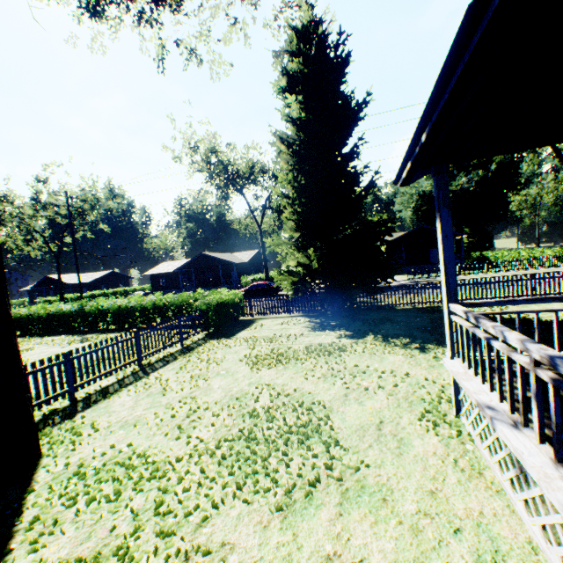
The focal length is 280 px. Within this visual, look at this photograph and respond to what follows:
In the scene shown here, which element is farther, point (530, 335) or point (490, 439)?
point (530, 335)

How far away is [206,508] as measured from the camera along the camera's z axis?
3633 millimetres

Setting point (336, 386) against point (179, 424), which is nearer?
point (179, 424)

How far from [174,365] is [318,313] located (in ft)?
30.5

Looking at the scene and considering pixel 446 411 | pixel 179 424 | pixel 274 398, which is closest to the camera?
pixel 446 411

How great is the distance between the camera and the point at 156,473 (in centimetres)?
446

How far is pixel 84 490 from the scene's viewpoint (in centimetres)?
422

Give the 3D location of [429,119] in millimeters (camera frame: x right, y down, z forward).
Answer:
(1579, -1729, 2998)

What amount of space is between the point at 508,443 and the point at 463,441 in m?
1.89

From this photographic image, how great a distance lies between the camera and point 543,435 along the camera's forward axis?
2627mm

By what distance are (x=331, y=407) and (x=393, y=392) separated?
1490mm

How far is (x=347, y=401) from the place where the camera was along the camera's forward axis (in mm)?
6066

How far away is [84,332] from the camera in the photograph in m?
19.7

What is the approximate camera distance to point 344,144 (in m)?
14.4

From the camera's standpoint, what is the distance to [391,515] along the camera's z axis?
10.9ft

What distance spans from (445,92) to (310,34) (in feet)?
53.6

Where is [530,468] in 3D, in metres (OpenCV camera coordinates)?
(2.18, 1.64, 2.46)

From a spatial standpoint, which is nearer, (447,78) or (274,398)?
(447,78)

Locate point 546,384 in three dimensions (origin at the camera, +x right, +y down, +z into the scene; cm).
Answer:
(371, 145, 394)

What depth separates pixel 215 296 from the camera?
1498 cm

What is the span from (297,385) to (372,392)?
1.83 meters

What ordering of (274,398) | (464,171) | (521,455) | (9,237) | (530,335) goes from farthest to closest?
(464,171) > (9,237) > (530,335) > (274,398) > (521,455)

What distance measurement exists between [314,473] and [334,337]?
7.40 meters
